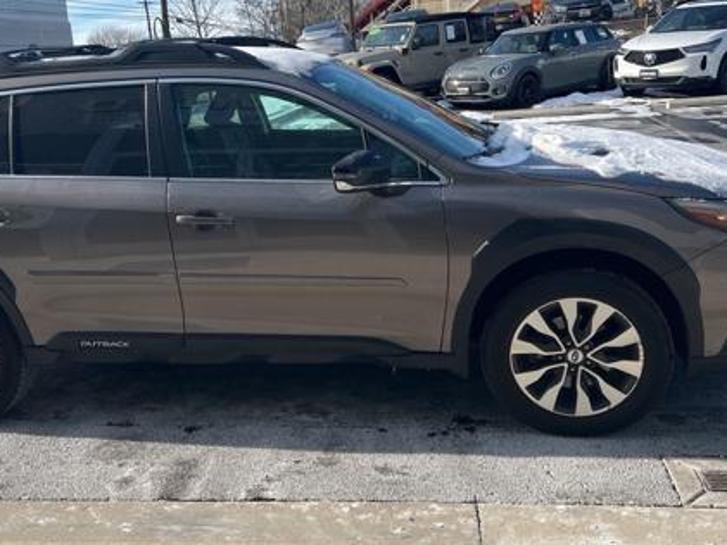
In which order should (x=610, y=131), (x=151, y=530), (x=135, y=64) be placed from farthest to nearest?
(x=610, y=131), (x=135, y=64), (x=151, y=530)

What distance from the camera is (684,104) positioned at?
14.3 meters

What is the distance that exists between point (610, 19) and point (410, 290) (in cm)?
3482

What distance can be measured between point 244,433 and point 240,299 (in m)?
0.65

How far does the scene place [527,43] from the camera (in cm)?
1660

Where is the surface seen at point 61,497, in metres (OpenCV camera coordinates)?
(-1.21, 0.90, 3.39)

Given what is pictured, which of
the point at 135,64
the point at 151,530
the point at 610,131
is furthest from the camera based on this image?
the point at 610,131

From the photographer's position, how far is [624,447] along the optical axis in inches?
143

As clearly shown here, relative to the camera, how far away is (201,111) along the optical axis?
3682mm

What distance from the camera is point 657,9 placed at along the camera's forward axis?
30815mm

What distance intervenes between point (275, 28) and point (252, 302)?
127 feet

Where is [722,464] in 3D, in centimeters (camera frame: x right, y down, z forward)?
(139, 74, 348)

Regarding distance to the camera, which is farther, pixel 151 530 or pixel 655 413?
pixel 655 413

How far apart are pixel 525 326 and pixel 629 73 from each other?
12759 mm

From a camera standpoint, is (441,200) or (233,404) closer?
(441,200)

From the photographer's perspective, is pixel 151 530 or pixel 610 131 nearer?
pixel 151 530

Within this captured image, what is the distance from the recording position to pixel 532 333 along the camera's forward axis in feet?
11.6

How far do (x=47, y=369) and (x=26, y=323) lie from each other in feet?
3.28

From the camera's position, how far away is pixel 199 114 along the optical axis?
368cm

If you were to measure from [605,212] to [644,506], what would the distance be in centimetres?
110

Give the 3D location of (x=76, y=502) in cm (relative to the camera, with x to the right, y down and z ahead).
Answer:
(-113, 91, 336)

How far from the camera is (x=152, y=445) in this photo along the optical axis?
378 centimetres

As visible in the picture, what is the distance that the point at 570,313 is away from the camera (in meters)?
3.51
